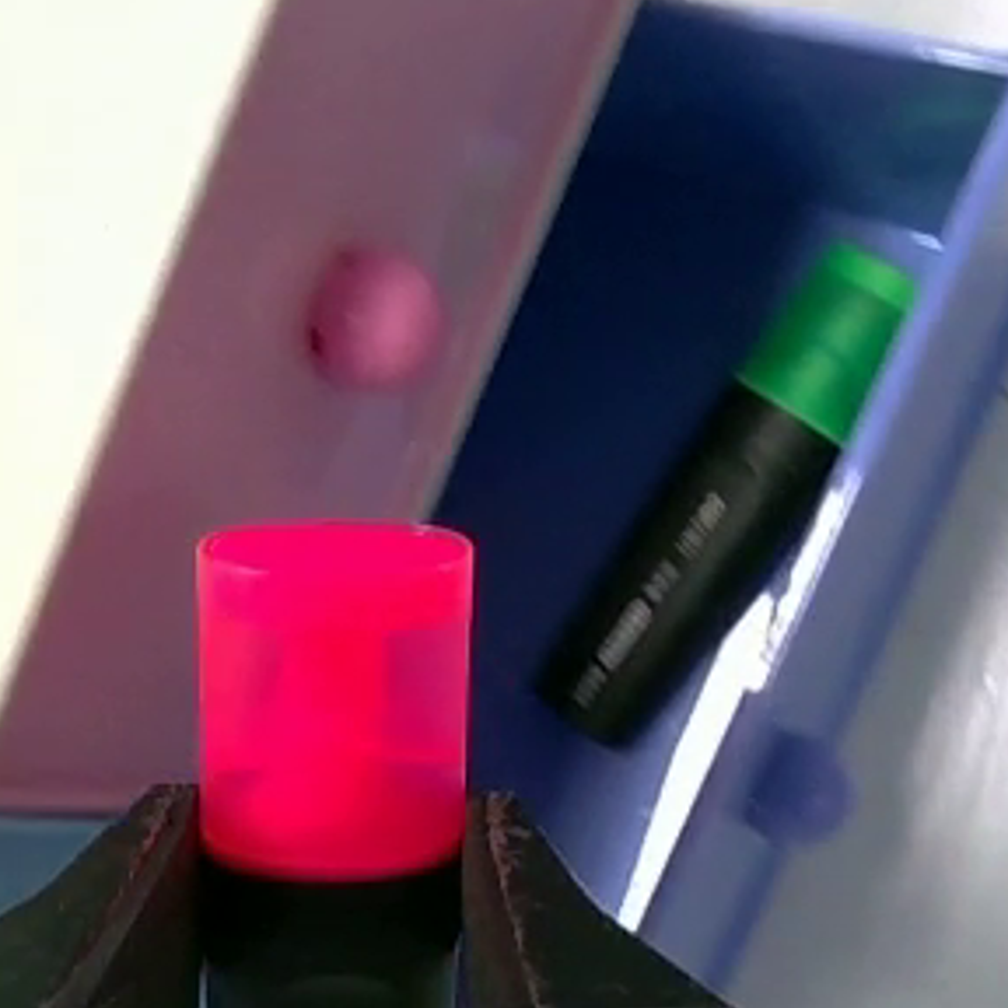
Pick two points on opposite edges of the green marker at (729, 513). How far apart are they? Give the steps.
True size ~ 10.5 cm
Opposite edges: (585, 733), (893, 266)
Apparent size = sqrt((893 - 585)**2 + (733 - 266)**2) = 559 px
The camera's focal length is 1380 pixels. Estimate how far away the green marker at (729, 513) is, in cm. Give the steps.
Distance from the camera = focal length * true size / apparent size = 1380 * 10.5 / 559 = 25.9 cm
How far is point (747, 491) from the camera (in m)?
0.26
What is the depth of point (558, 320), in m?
0.30
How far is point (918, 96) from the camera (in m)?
0.21
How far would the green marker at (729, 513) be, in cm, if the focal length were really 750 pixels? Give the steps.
Distance from the camera = focal length * true size / apparent size = 750 * 10.5 / 559 = 14.1 cm
